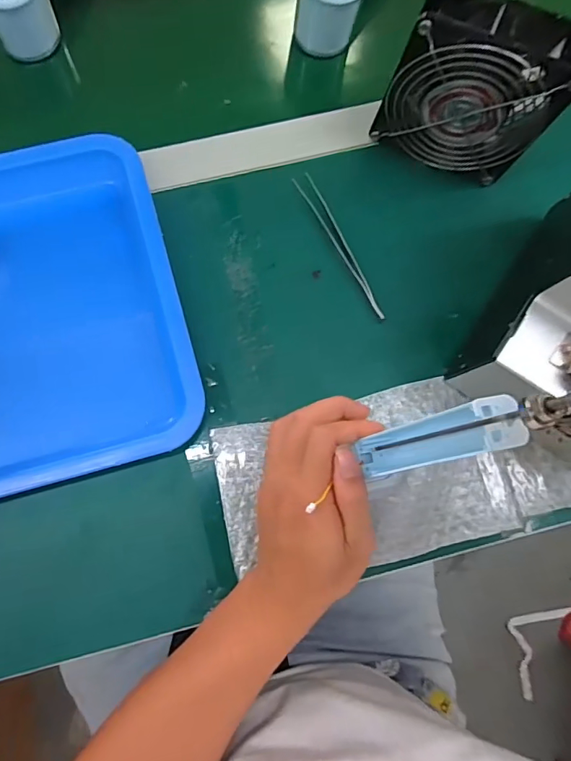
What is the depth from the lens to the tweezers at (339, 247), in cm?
40.0
